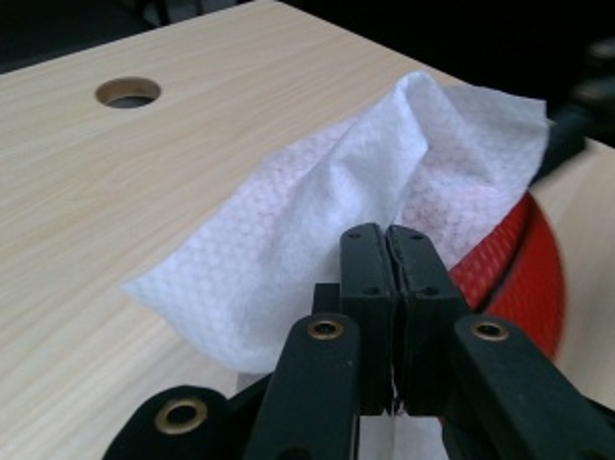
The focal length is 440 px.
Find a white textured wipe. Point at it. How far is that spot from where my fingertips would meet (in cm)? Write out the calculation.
Where the fingertips would meet: pixel (382, 270), depth ≈ 11.4 cm
White textured wipe: pixel (425, 165), depth ≈ 12.9 cm
Forward = object depth − fingertip depth = 12.9 − 11.4 = 1.5 cm
Right of the fingertips ≈ 1.4 cm
Down from the fingertips ≈ -3.0 cm
Total distance = √(forward² + right² + down²) = √(1.5² + 1.4² + (-3.0)²) = 3.6 cm
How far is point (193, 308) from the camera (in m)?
0.135
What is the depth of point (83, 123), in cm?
31.9
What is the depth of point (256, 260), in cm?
13.4
